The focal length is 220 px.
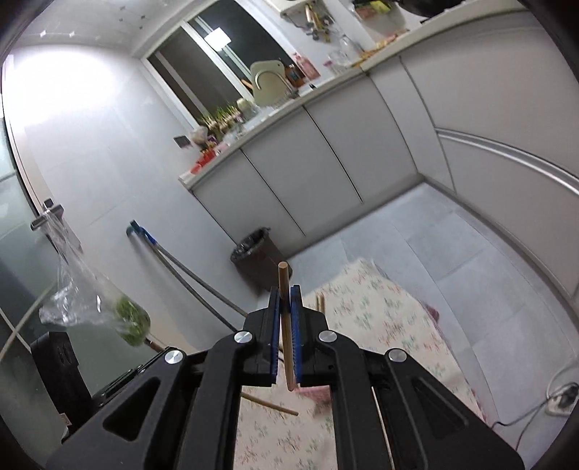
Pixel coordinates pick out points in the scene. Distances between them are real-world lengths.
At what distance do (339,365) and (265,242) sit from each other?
111.6 cm

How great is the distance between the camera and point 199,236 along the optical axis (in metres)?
1.127

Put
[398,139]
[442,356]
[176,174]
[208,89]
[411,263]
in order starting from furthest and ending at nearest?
1. [208,89]
2. [176,174]
3. [398,139]
4. [411,263]
5. [442,356]

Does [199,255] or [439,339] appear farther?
[199,255]

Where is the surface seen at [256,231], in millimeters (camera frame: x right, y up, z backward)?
(-173, 40, -1300)

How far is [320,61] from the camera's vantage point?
1.238 metres

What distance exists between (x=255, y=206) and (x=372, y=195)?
0.685 meters

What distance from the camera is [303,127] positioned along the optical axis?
104.3cm

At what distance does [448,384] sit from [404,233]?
84.5 centimetres

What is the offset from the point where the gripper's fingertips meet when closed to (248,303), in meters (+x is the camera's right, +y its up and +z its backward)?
(-0.207, -0.324, -1.072)

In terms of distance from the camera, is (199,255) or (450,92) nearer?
(450,92)

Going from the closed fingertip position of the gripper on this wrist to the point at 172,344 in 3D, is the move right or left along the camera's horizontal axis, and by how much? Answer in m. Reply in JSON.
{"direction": "left", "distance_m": 0.336}

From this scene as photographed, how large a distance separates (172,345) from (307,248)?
40.35 inches

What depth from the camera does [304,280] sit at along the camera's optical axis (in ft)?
3.890

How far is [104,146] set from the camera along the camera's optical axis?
72.2cm

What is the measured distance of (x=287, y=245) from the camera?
140.8 cm

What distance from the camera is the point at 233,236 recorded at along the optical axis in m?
1.383

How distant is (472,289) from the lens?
53.7cm

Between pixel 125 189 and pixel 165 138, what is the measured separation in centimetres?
63.8

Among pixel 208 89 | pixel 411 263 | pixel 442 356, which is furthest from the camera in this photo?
pixel 208 89

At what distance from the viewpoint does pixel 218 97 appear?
4.984 feet

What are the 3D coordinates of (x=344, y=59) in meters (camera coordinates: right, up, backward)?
(0.396, 1.209, -1.105)

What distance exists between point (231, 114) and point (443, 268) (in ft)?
5.613

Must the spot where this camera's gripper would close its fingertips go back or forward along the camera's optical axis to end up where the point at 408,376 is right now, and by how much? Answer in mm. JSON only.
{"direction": "back", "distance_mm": 78}

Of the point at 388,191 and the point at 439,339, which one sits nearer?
the point at 439,339

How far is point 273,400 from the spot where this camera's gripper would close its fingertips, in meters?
0.454

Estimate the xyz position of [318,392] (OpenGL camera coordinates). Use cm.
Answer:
(5.8, -27.2, -32.2)
